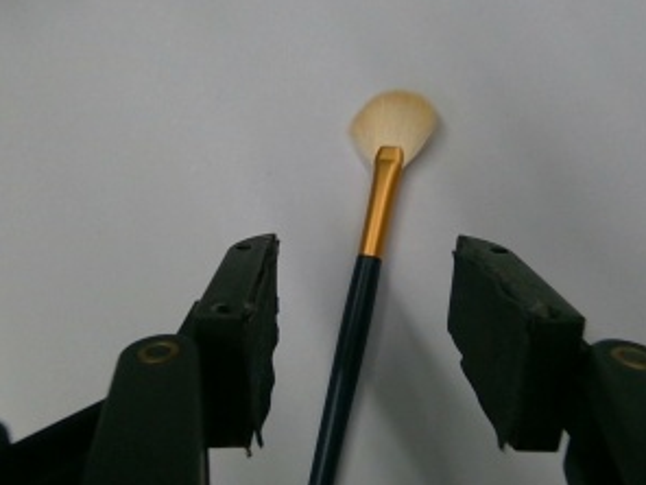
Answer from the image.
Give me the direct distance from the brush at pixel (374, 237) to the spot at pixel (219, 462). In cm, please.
It's about 7.9 cm.
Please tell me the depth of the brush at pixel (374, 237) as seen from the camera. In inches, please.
I'd say 5.5 in.
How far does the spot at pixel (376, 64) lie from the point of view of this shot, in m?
Estimated at 0.163 m.
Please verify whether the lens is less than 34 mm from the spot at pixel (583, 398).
No
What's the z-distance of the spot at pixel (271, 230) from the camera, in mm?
Close to 153 mm.
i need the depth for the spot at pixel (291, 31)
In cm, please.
17.2 cm or so.
